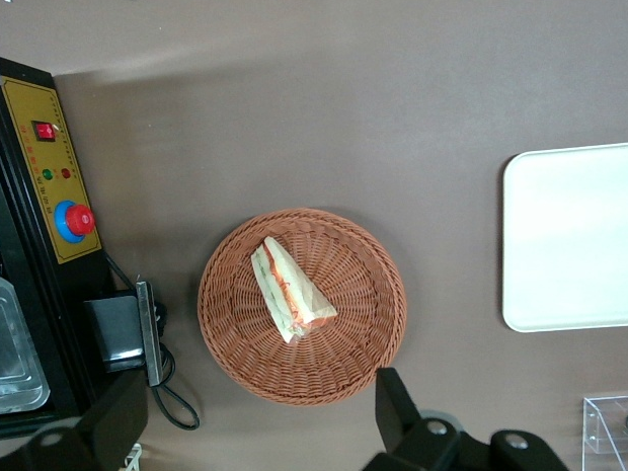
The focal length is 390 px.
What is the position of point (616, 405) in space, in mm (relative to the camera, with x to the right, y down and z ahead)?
(474, 267, 610)

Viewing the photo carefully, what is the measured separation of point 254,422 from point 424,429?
0.622 metres

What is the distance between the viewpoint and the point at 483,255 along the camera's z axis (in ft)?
1.889

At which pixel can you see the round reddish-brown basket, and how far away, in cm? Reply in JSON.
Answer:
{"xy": [361, 349], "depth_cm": 59.0}

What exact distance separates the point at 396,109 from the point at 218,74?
9.87 inches

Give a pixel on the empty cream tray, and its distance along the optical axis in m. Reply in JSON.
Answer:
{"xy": [573, 238], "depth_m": 0.562}

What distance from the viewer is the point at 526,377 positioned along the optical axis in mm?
610

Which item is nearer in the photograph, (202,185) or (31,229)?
(31,229)

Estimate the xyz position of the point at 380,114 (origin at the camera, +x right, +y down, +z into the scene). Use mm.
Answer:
(92, -166, 545)

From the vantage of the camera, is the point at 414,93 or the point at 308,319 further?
the point at 414,93

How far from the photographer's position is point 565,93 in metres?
0.528

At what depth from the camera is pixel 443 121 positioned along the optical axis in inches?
21.35

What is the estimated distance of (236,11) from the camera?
0.529 metres

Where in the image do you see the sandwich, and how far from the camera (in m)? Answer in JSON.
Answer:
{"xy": [289, 291], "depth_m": 0.495}

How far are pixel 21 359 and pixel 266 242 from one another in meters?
0.359

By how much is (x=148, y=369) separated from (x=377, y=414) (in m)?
0.495

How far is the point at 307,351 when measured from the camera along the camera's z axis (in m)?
0.607

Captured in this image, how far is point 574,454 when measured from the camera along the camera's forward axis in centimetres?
63.2

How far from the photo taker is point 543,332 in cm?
59.4

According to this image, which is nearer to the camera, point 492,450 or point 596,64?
point 492,450
